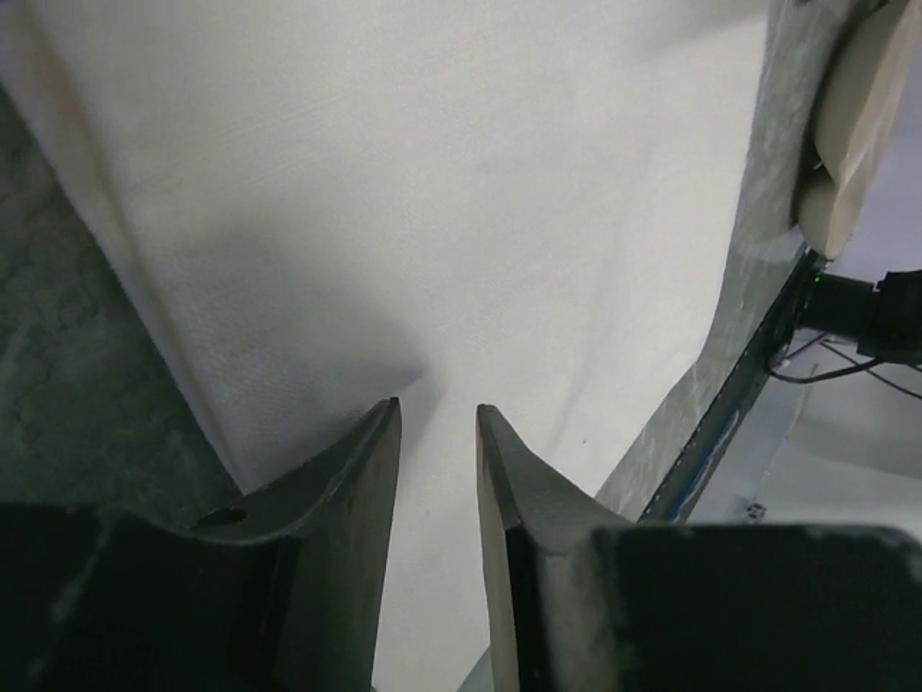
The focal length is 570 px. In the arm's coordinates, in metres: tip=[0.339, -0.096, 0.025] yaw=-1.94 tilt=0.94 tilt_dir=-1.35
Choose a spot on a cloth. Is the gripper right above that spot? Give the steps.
Cloth: pixel (350, 202)
Spot straight below the gripper: (394, 396)
Offset right in the picture ≈ -0.012 m
Offset up in the picture ≈ 0.055 m
Picture right, in the arm's axes = (cos(yaw), sin(yaw)) = (cos(-1.94), sin(-1.94)) = (-0.361, -0.933)
Picture up, in the arm's axes = (-sin(yaw), cos(yaw)) = (0.933, -0.361)
Move = offset right × picture right + offset up × picture up = -0.012 × (-0.361, -0.933) + 0.055 × (0.933, -0.361) = (0.056, -0.009) m
New position = tip + move = (0.339, -0.096) + (0.056, -0.009) = (0.395, -0.105) m
Distance to move = √(0.056² + (-0.009)²) = 0.057 m
Lined up (within 0.02 m)? 0.057 ≥ 0.02, so no
